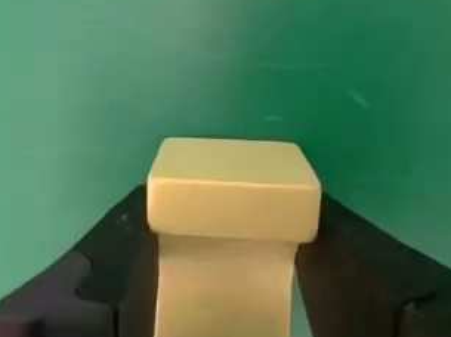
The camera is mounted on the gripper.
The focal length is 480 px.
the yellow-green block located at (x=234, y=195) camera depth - 82 millimeters
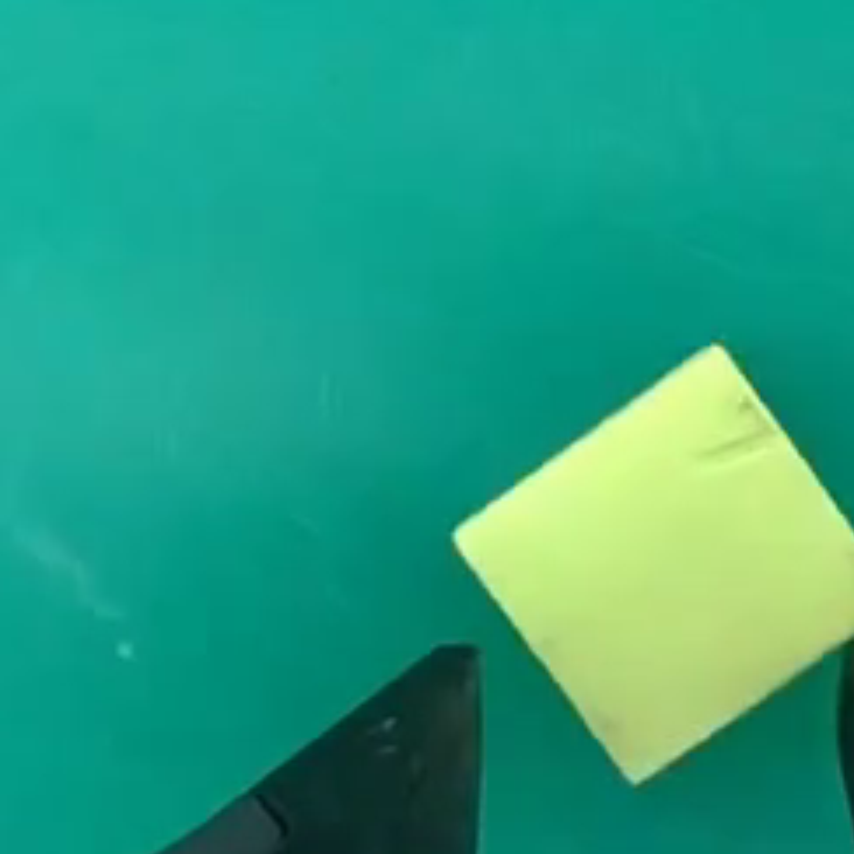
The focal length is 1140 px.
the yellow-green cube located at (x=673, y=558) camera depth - 108 millimeters
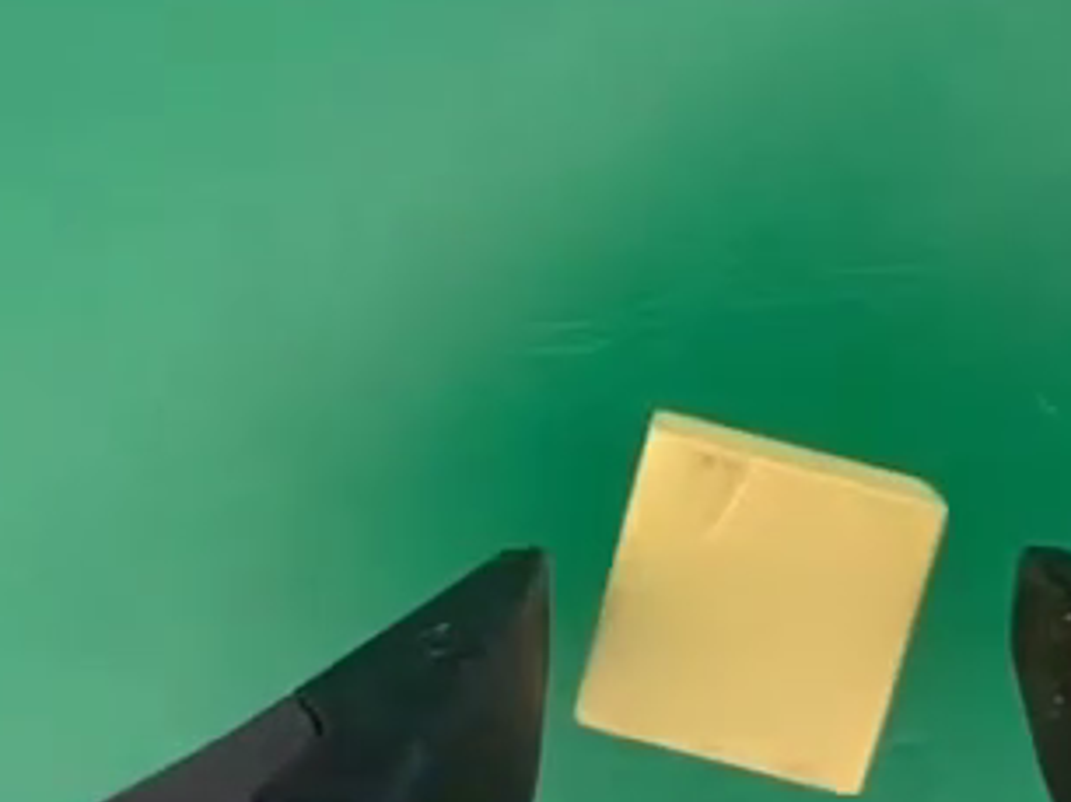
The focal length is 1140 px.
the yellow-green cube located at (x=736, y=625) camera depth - 111 millimeters
